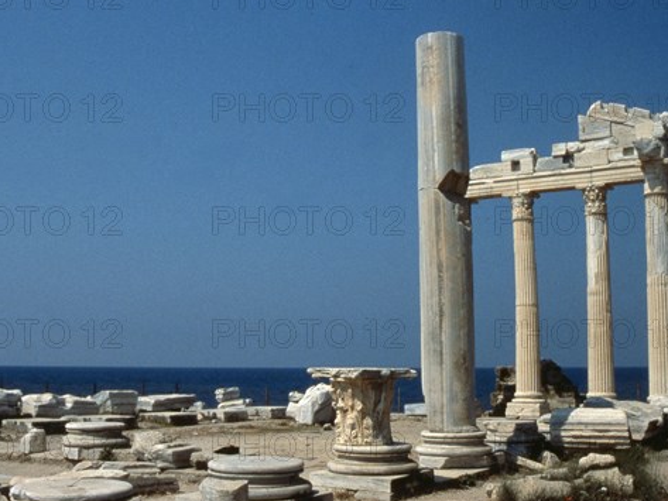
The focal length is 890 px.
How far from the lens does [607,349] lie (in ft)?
82.4

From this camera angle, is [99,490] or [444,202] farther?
[444,202]

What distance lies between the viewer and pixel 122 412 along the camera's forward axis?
24.9 metres

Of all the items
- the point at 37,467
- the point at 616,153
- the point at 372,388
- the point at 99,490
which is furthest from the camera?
the point at 616,153

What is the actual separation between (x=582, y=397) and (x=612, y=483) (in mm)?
19762

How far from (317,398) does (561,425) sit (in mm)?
10136

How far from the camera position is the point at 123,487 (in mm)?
9080

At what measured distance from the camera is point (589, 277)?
25490 millimetres

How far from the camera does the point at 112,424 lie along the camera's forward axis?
16966mm

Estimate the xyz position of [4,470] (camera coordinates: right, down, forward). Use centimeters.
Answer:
(-571, 382, 1553)

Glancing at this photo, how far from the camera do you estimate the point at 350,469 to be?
12.6m

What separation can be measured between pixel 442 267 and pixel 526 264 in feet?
42.7

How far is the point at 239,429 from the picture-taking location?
23129 millimetres

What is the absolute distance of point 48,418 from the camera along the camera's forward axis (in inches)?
905

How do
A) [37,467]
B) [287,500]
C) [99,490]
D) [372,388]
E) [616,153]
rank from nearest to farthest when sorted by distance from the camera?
[99,490] < [287,500] < [372,388] < [37,467] < [616,153]

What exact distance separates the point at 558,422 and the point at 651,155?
379 inches

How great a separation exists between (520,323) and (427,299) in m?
12.9

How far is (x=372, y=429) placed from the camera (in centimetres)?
1295

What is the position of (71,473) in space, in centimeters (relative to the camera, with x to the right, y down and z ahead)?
(-297, 253, 1012)

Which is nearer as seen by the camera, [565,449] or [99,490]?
[99,490]

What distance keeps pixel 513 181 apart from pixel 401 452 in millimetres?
15573

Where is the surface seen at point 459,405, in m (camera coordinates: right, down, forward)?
(2.01, 2.48, 14.18)
